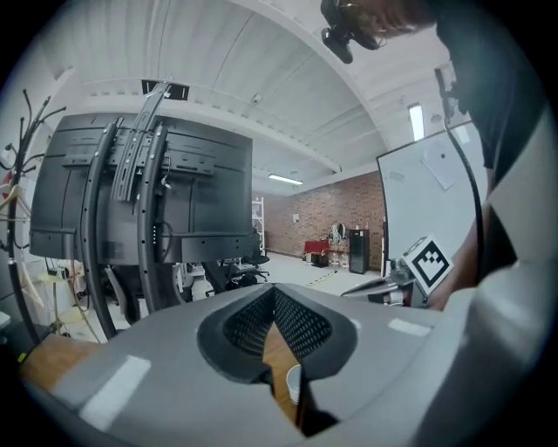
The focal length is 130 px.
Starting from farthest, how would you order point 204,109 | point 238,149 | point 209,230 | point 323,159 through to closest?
point 323,159, point 204,109, point 238,149, point 209,230

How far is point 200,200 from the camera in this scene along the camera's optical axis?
1.618ft

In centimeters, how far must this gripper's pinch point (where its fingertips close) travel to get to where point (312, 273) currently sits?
321.5

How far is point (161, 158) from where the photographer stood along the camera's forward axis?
1.098ft

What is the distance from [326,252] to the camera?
3545mm

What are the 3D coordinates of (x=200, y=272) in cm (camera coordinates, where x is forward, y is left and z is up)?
(252.4, 163.9, -112.0)

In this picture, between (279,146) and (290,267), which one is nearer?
(279,146)

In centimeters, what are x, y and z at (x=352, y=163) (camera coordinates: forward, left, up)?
(324.5, -215.4, 163.2)

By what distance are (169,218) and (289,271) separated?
306.0 centimetres

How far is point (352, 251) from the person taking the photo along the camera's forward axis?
2.923 m

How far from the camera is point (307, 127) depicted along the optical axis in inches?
79.09

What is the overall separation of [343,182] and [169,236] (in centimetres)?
399.7

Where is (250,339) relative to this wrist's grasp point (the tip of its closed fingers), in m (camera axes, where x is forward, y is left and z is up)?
(-0.036, 0.026, -0.030)

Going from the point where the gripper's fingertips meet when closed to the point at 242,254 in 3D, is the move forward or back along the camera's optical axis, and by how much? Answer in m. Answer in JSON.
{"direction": "forward", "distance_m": 0.450}

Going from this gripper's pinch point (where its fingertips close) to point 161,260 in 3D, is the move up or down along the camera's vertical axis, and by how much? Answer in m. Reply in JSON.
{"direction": "down", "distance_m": 0.089}

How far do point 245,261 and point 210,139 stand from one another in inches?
97.48

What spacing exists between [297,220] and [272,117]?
128.75 inches

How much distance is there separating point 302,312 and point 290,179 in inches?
140.03

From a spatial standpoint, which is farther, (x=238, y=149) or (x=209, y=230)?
(x=238, y=149)

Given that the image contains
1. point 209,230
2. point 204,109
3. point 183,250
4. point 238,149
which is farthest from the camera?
point 204,109

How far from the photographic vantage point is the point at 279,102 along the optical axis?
58.74 inches

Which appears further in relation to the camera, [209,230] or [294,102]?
[294,102]

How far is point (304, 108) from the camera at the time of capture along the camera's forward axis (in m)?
1.597

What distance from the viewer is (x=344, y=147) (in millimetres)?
2564

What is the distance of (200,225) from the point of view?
0.486m

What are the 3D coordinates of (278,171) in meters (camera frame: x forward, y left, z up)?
(3.659, -0.060, 1.440)

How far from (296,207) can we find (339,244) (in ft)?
6.440
